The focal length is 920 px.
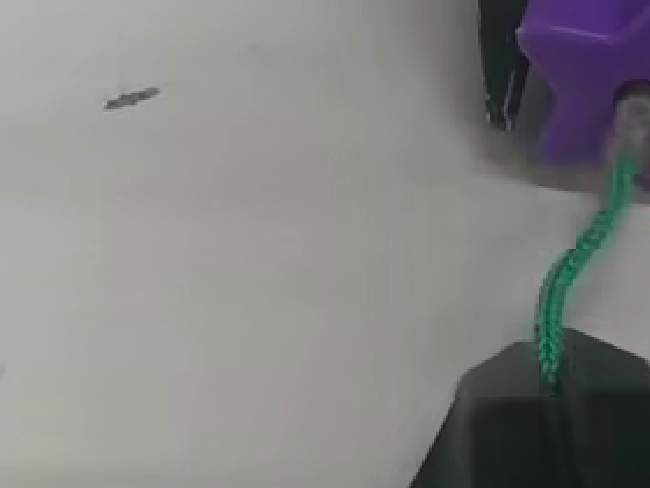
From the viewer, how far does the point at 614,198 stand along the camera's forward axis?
10.9 centimetres

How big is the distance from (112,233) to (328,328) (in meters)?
0.033

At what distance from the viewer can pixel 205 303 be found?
11.4 cm

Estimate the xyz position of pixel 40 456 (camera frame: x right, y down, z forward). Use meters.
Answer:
(-0.031, 0.024, 0.105)

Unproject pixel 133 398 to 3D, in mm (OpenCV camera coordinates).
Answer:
(-22, 18, 108)

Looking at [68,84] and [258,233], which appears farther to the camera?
[68,84]

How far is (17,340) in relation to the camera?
0.115m

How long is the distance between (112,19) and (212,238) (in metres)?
0.048

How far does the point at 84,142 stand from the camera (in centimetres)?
13.3

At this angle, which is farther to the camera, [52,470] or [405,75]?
[405,75]

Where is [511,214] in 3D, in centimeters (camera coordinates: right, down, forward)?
(2.4, -0.4, 11.6)

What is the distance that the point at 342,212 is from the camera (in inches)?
4.72

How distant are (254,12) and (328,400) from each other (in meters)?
0.068

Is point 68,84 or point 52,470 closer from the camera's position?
point 52,470

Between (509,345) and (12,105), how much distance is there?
3.19 inches

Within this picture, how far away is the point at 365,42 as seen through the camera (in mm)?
138

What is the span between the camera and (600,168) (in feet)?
0.379

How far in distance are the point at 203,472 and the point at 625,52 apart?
0.065m

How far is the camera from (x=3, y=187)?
13.0cm

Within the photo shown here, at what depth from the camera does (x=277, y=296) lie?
0.372ft

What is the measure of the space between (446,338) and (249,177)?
0.119 ft
